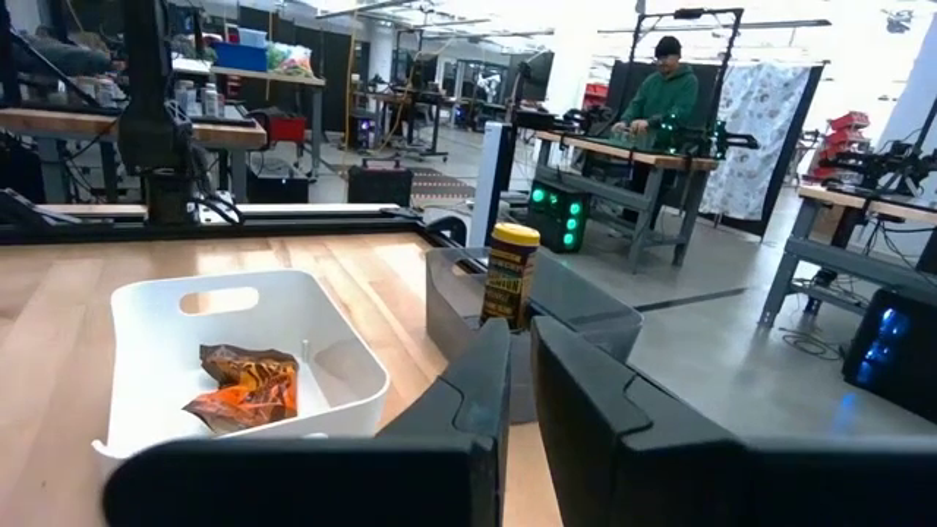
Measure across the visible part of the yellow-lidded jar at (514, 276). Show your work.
Physical size ≈ 4.8 cm
Edge pixels: (488, 272), (531, 279)
Apparent size = sqrt((531 - 488)^2 + (279 - 272)^2) = 44 px
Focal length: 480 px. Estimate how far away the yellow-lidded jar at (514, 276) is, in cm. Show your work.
Distance = focal length * physical size / apparent size = 480 * 4.8 / 44 = 52.4 cm
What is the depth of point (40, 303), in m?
0.452
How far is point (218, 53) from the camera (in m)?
3.106
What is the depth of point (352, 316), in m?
0.510
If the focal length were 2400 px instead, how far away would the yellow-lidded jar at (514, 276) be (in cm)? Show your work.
Distance = focal length * physical size / apparent size = 2400 * 4.8 / 44 = 261.8 cm
